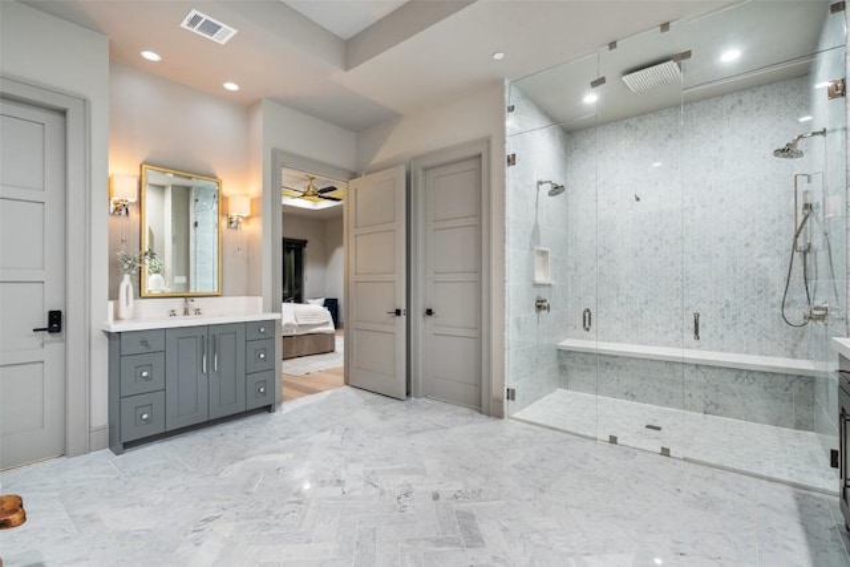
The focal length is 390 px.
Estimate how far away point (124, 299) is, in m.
3.079
